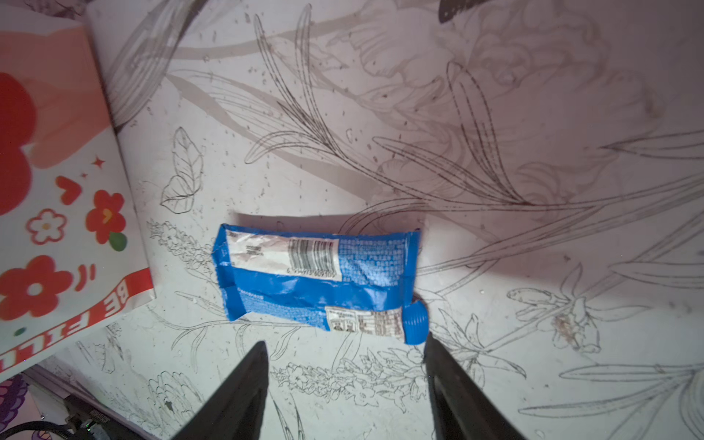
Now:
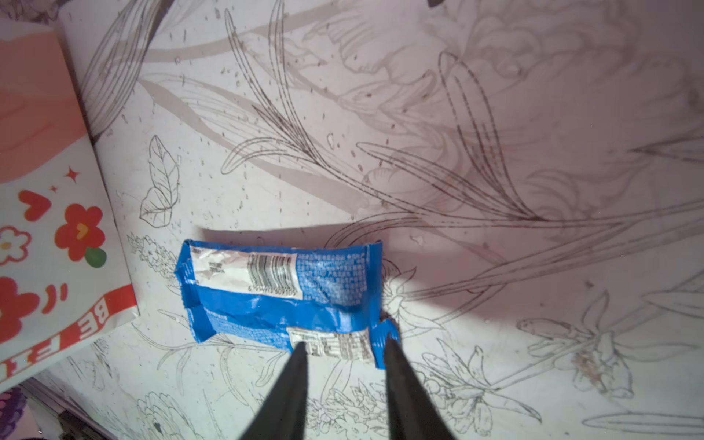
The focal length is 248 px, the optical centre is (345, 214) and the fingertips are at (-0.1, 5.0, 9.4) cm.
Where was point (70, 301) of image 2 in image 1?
[98, 281]
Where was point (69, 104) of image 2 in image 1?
[96, 96]
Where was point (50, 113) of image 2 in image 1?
[80, 104]
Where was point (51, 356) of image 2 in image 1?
[79, 332]
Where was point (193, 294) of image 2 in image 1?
[227, 275]
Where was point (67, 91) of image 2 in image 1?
[93, 83]
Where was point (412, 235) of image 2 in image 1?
[419, 218]
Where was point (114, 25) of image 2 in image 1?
[143, 23]
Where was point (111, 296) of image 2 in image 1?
[131, 278]
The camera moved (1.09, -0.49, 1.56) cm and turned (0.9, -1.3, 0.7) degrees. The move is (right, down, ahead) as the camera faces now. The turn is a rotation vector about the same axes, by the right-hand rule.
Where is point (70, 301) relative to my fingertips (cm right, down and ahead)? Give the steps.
In image 1: (98, 281)
Lens distortion: small
Without the rotation = (98, 281) rotated by (-0.9, 1.3, -0.7) degrees = (109, 287)
Disparity in x = 109 - 70 = 39 px
Pixels from centre = 109 - 345 = -236 px
Depth = (focal length × move right - pixels from centre × move ahead) / disparity = (248 × 1.09 - (-236) × 1.56) / 39 = (270.32 - (-368.16)) / 39 = 638.48 / 39 = 16.4 cm
Right of the camera ≈ -18.1 cm
Down from the camera ≈ 5.4 cm
From the fingertips = (right, down, depth) - fingertips = (-18.1, 5.4, 16.4) - (-0.1, 5.0, 9.4) = (-18.0, 0.4, 7.0) cm
Between the fingers? no
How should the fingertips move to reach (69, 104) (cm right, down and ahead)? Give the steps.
In image 1: (96, 96)
Lens distortion: small
Without the rotation = (96, 96) rotated by (-0.9, 1.3, -0.7) degrees = (107, 106)
Disparity in x = 107 - 69 = 38 px
Pixels from centre = 107 - 345 = -238 px
Depth = (focal length × move right - pixels from centre × move ahead) / disparity = (248 × 1.09 - (-238) × 1.56) / 38 = (270.32 - (-371.28)) / 38 = 641.6 / 38 = 16.9 cm
Right of the camera ≈ -18.8 cm
Down from the camera ≈ -7.0 cm
From the fingertips = (right, down, depth) - fingertips = (-18.8, -7.0, 16.9) - (-0.1, 5.0, 9.4) = (-18.7, -12.0, 7.5) cm
Between the fingers? no
